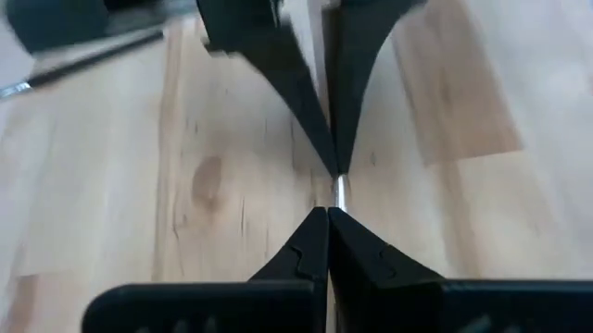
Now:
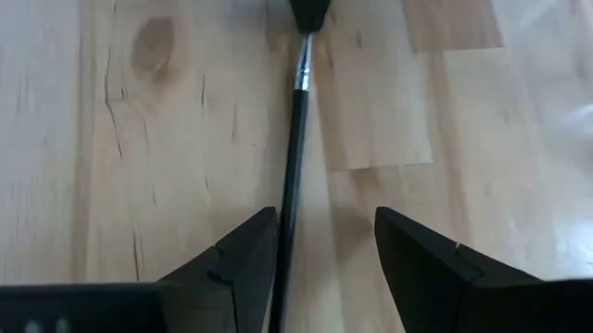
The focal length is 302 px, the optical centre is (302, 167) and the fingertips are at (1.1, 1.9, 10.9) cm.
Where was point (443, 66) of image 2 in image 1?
[456, 174]
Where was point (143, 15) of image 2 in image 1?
[200, 156]
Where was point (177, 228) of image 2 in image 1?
out of view
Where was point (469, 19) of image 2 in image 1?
[482, 125]
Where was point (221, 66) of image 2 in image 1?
[258, 192]
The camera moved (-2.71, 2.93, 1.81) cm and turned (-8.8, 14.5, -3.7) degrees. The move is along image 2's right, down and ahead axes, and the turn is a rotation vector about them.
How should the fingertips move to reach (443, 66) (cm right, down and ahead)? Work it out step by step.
Same point in image 1: (456, 174)
Lens distortion: small
Corrected for the turn = (456, 174) rotated by (8.8, -14.5, 3.7) degrees = (370, 135)
Parallax in x = 370 − 443 = -73 px
Pixels from centre = 370 − 302 = 68 px
Depth = (focal length × move right − pixels from centre × move ahead) / parallax = (302 × (-2.71) − 68 × 1.81) / (-73) = (-818.42 − 123.08) / (-73) = -941.5 / (-73) = 12.9 cm
Right of the camera = (x − centre x) × depth / focal length = (443 − 302) × 12.9 / 302 = 6.0 cm
Down from the camera = (y − centre y) × depth / focal length = (66 − 167) × 12.9 / 302 = -4.3 cm
From the fingertips = (right, down, depth) − fingertips = (6.0, -4.3, 12.9) − (1.1, 1.9, 10.9) = (4.9, -6.2, 2.0) cm
Between the fingers? no
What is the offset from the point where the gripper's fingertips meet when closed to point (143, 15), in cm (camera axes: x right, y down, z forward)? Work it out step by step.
Same point in image 1: (200, 156)
Lens distortion: small
Corrected for the turn = (200, 156) rotated by (8.8, -14.5, 3.7) degrees = (104, 94)
Parallax in y = 94 − 15 = 79 px
Pixels from centre = 94 − 167 = -73 px
Depth = (focal length × move down − pixels from centre × move ahead) / parallax = (302 × 2.93 − (-73) × 1.81) / 79 = (884.86 − (-132.13)) / 79 = 1016.99 / 79 = 12.9 cm
Right of the camera ≈ -6.9 cm
Down from the camera ≈ -6.6 cm
From the fingertips = (right, down, depth) − fingertips = (-6.9, -6.6, 12.9) − (1.1, 1.9, 10.9) = (-8.0, -8.5, 2.0) cm
Between the fingers? no
